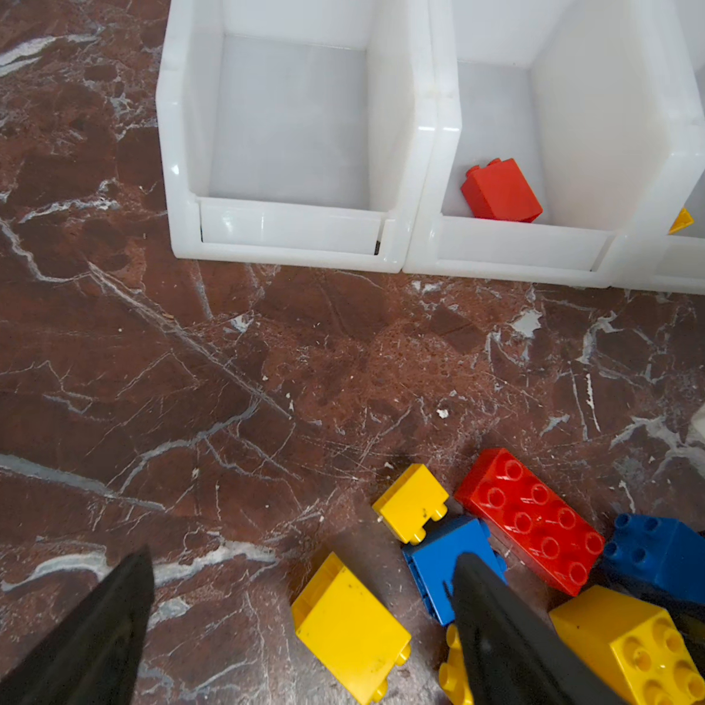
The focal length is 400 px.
With the camera looking straight north, which compass direction, east or west, leads from the blue brick at x=657, y=551 toward the yellow brick at x=348, y=627? Answer: west
If the blue brick at x=657, y=551 were moved halfway toward the red lego at x=500, y=493, would it then be left of the red lego at x=500, y=493 in the camera's view? Answer: no
With image x growing to the right, if the target is the red lego at x=500, y=493 and the gripper is at the yellow brick at x=348, y=627, is the error (target x minus gripper x) negative or positive? Answer: positive
